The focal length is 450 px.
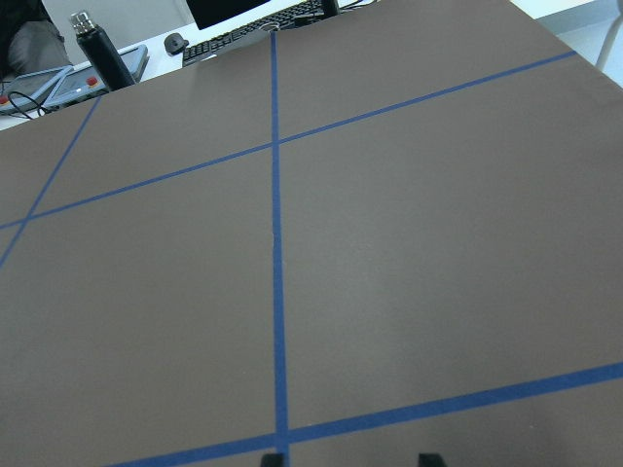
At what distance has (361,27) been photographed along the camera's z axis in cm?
80.9

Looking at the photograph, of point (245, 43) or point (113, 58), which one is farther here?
point (113, 58)

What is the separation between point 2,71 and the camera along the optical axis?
1812mm

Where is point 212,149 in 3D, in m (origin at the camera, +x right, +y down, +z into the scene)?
(-0.146, -0.122, 0.662)

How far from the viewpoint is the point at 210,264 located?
0.488 meters

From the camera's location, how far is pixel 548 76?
1.777 ft

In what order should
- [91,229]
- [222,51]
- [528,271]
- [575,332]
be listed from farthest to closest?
[222,51] → [91,229] → [528,271] → [575,332]

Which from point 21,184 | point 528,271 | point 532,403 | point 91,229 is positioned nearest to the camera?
point 532,403

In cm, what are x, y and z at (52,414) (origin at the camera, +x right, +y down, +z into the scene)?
(-23.8, 16.8, 41.0)

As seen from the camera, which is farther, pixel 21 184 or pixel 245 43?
pixel 245 43

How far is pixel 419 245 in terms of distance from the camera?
16.50 inches

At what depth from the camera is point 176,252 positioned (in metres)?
0.520

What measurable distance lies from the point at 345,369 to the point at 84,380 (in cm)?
25.6

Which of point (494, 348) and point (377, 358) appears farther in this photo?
point (377, 358)

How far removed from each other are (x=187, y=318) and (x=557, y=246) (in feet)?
1.123

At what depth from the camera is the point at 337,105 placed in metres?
0.643

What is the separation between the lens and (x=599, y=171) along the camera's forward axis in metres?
0.417

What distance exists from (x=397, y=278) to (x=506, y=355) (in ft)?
0.362

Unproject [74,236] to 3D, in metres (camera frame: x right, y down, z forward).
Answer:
(-0.321, 0.007, 0.608)

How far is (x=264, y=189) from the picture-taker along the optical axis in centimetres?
55.5

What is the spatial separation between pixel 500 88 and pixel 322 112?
0.771 feet

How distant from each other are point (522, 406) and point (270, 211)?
12.74 inches

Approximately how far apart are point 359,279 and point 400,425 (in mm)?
137
